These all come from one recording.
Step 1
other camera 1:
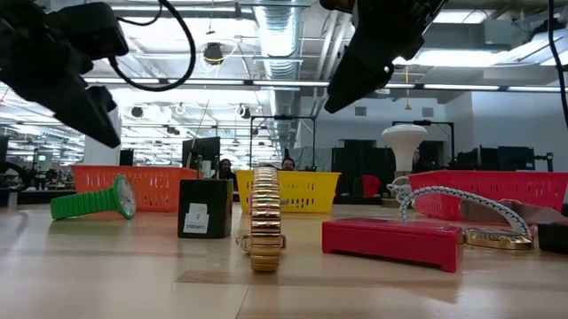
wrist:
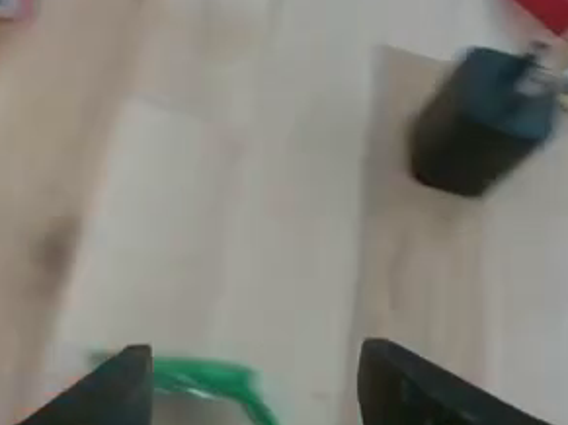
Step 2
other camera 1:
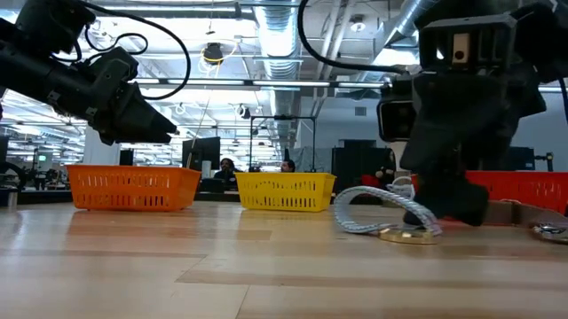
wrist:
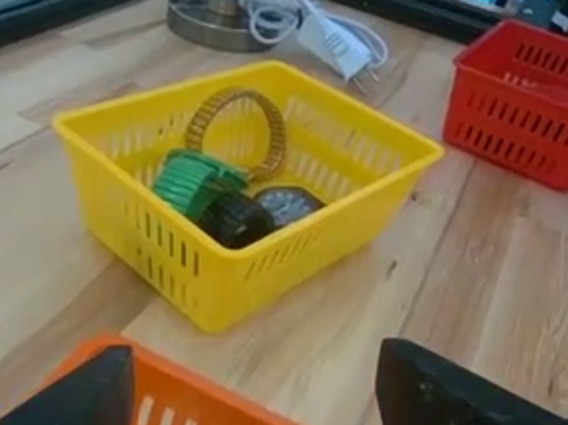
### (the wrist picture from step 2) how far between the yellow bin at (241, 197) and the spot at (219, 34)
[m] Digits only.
0.261

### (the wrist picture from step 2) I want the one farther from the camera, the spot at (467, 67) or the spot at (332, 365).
spot at (467, 67)

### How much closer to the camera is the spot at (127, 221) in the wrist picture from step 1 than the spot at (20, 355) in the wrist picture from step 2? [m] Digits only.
0.030

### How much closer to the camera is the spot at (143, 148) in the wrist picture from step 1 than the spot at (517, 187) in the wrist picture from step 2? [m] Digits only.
0.221

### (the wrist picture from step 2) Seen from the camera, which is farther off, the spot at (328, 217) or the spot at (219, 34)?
spot at (219, 34)

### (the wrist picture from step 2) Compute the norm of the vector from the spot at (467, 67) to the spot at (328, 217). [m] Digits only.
0.216

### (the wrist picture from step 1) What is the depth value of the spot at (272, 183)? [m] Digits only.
0.217

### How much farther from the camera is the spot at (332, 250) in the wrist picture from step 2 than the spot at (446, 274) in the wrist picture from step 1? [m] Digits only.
0.076

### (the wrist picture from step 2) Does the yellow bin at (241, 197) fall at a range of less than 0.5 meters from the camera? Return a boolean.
true

